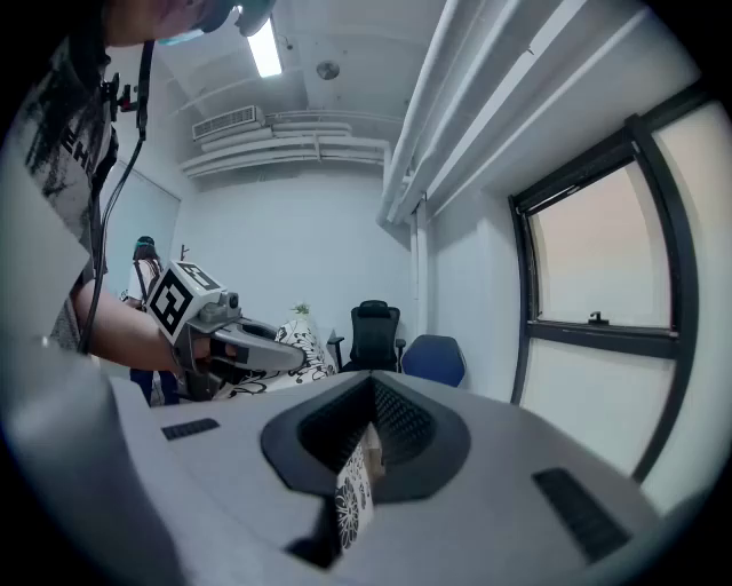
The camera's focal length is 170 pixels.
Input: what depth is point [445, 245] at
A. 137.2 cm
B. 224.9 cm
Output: A. 137.2 cm
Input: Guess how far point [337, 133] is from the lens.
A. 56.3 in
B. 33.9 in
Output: A. 56.3 in
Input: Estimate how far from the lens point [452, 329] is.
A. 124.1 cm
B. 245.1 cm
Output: A. 124.1 cm
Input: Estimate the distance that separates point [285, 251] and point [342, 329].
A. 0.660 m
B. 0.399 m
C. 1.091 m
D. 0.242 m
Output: C. 1.091 m
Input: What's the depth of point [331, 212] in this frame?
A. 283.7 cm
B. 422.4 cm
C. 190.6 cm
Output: C. 190.6 cm
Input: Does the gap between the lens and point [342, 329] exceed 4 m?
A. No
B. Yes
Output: A. No
